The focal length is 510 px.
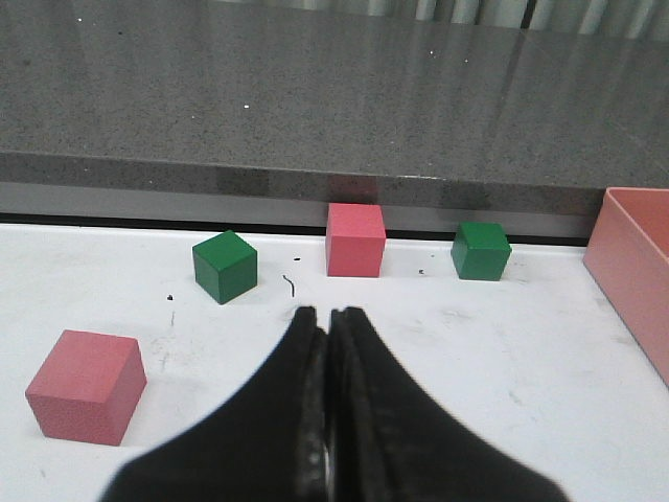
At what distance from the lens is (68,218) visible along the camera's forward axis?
0.61 metres

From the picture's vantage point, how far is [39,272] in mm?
540

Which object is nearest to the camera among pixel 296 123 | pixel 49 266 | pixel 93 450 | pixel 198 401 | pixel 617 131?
pixel 93 450

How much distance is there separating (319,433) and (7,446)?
42.8cm

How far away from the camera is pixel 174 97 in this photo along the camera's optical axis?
68.0 centimetres

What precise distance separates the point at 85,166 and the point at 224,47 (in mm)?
375

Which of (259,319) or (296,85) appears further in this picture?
(296,85)

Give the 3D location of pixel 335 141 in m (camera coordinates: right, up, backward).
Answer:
(0.000, 0.106, -0.628)

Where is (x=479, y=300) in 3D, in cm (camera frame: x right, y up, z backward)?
(15.9, -8.1, -56.9)

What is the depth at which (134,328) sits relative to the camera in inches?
19.45

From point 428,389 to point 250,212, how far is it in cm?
28.6

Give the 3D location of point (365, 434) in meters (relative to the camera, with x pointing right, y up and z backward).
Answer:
(0.004, -0.029, -0.073)

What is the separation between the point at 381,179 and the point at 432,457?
527 mm

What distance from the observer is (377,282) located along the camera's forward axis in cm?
57.6

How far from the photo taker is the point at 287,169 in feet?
1.87

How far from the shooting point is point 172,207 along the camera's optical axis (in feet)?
1.98

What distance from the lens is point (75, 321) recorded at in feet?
1.62

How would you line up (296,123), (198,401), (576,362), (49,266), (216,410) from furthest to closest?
1. (296,123)
2. (49,266)
3. (576,362)
4. (198,401)
5. (216,410)

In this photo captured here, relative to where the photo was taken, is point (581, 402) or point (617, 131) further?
point (617, 131)

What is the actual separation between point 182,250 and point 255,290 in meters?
0.10

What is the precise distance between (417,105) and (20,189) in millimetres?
515

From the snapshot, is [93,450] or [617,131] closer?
[93,450]

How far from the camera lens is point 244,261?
0.52 metres
